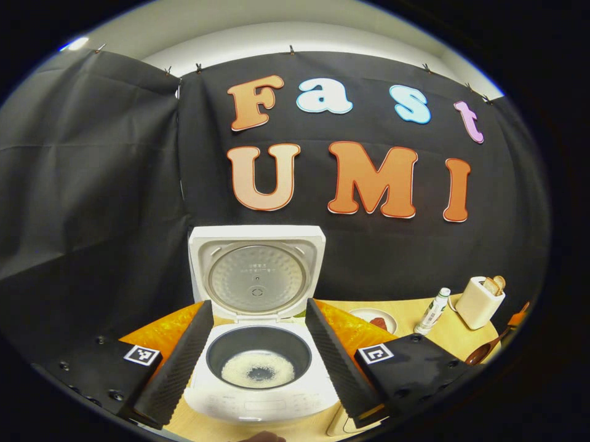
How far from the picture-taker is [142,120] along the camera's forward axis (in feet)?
1.829

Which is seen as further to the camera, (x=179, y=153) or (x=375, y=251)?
(x=179, y=153)

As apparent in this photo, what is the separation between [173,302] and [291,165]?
0.943 meters

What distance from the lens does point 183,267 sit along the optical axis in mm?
896

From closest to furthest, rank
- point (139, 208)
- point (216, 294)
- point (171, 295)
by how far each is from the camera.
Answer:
point (216, 294), point (139, 208), point (171, 295)

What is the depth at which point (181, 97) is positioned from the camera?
75.6 cm

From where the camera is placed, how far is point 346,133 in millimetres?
676

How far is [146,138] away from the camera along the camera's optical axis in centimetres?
59.9

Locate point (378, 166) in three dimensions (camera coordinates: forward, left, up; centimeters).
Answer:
(68.0, -32.5, 22.8)

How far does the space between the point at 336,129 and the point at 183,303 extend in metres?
1.227

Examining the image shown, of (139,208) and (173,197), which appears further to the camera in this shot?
(173,197)

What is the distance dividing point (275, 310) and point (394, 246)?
536 mm

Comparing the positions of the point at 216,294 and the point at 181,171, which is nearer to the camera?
the point at 216,294

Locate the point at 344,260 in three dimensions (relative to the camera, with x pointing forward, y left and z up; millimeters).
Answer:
(759, -204, -176)

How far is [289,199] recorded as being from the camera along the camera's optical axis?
77.8cm

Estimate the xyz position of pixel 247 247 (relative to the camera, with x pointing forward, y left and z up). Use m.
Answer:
(0.322, 0.080, -0.051)

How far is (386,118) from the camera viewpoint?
639 mm

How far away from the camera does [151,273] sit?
661 mm

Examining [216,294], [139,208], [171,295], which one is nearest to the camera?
[216,294]

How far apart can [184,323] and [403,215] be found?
77.2cm

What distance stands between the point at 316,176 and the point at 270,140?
0.835ft

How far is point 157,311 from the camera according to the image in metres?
0.663

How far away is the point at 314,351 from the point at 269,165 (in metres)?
0.734
